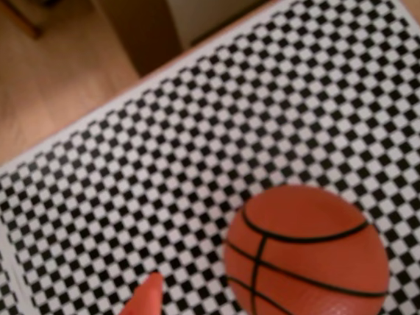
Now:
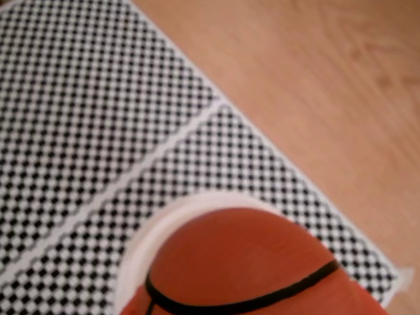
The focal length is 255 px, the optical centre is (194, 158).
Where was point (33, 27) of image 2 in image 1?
[280, 115]
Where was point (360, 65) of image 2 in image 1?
out of view
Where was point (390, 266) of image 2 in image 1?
out of view
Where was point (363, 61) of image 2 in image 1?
out of view
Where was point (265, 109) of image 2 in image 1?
out of view
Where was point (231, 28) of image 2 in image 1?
out of view
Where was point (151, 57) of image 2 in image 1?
out of view
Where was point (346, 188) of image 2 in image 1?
out of view
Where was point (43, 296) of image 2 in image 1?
out of view
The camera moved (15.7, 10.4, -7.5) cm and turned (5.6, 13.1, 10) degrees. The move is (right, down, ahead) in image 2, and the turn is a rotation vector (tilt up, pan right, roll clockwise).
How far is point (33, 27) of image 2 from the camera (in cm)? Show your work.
Match in image 1: (280, 115)
Lens distortion: small
With the camera's turn undone = (280, 115) rotated by (-5.6, -13.1, -10) degrees = (212, 133)
Shift in x = 212 − 33 = 179 px
Pixels from centre = 212 − 194 = 18 px
Depth = (focal length × move right − pixels from centre × move ahead) ÷ shift = (255 × 15.7 − 18 × (-7.5)) ÷ 179 = (4003.5 − (-135)) ÷ 179 = 4138.5 ÷ 179 = 23.1 cm
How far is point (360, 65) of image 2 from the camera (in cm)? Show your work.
Match in image 1: out of view, so can't triangulate
Depth ≈ 25.7 cm
